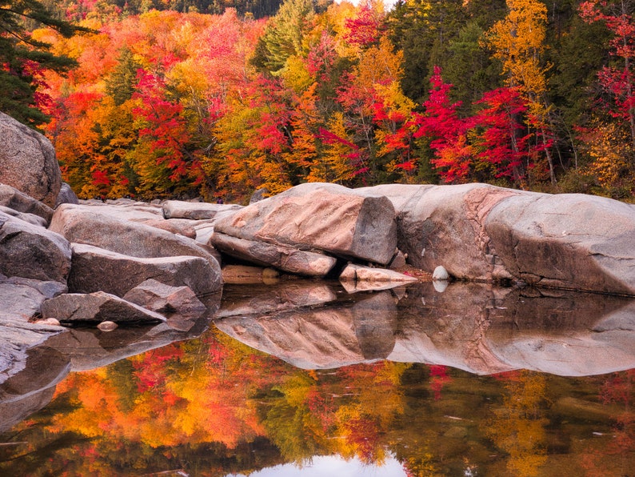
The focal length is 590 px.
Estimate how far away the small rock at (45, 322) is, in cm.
748.4
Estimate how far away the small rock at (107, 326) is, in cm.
760.5
